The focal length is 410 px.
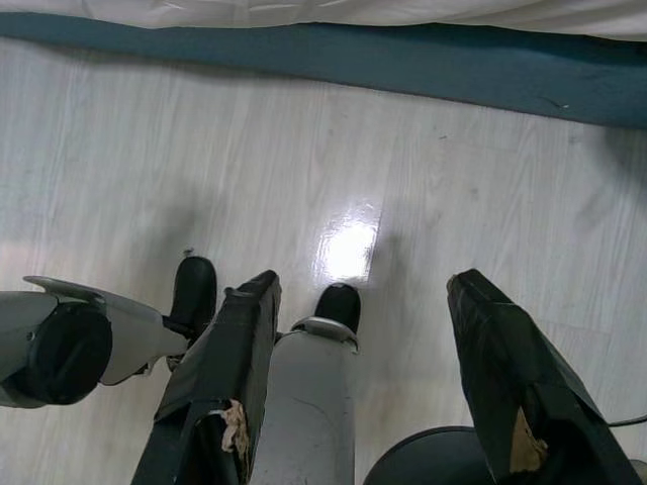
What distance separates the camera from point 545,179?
0.62 meters

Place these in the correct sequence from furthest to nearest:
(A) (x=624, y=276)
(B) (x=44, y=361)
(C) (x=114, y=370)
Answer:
(A) (x=624, y=276), (C) (x=114, y=370), (B) (x=44, y=361)

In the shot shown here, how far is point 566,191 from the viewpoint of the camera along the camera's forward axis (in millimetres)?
619

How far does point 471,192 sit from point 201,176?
0.43m

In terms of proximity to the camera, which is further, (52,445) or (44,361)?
(52,445)

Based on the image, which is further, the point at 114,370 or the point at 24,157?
the point at 24,157

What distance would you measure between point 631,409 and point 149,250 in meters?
0.79

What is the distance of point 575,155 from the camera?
2.032ft

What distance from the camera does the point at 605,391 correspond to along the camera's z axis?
23.98 inches

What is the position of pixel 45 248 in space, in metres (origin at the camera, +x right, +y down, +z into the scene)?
(-0.473, 0.022, 0.703)

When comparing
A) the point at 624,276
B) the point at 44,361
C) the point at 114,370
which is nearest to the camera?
the point at 44,361

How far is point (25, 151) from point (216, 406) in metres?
0.85

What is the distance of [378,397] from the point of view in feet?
2.06

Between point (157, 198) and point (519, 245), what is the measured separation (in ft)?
1.92

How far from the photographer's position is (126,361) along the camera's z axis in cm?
41.1

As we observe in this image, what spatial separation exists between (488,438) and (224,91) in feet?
2.27

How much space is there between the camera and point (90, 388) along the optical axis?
34.5 cm

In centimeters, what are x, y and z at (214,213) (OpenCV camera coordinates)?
(-17.5, -3.6, 67.3)

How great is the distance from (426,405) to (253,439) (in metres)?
0.62

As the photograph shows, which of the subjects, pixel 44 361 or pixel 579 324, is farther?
pixel 579 324

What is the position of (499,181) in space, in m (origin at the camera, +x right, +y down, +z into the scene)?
(0.274, -0.083, 0.628)

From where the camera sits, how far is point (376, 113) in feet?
2.13

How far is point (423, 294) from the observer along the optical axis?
632 mm
